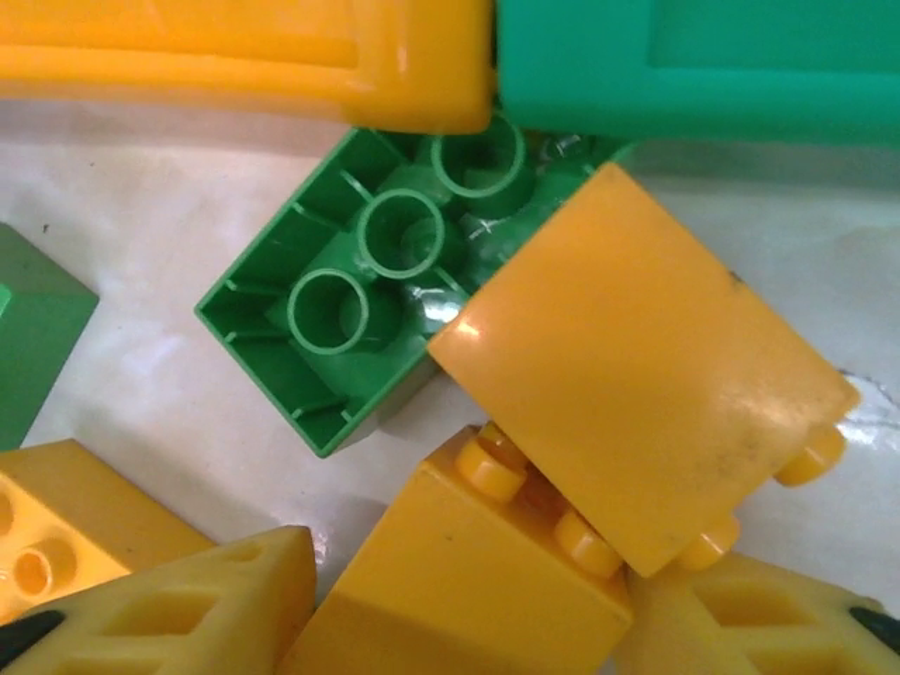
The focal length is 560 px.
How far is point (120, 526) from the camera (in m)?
0.103
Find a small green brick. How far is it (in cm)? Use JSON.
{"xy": [48, 305], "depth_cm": 10.9}
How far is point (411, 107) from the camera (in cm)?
6.9
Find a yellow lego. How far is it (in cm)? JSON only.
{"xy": [641, 376], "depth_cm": 6.2}
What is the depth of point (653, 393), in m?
0.062
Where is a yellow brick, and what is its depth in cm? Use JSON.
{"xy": [460, 584], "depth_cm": 6.7}
